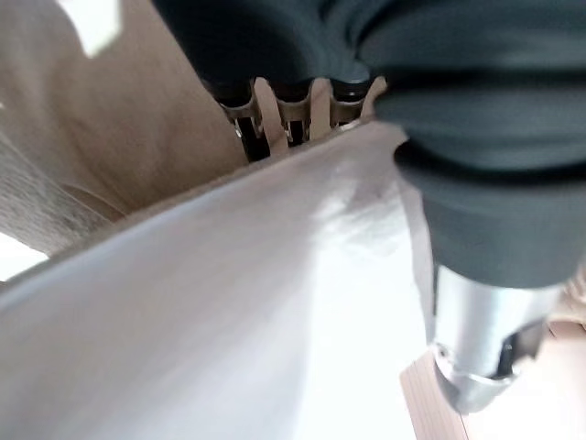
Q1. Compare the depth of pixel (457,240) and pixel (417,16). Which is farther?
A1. pixel (457,240)

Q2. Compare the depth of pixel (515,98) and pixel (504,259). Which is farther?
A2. pixel (504,259)

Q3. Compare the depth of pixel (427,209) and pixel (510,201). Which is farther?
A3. pixel (427,209)

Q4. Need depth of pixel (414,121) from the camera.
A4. about 73 mm

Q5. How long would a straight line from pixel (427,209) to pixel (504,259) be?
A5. about 27 mm

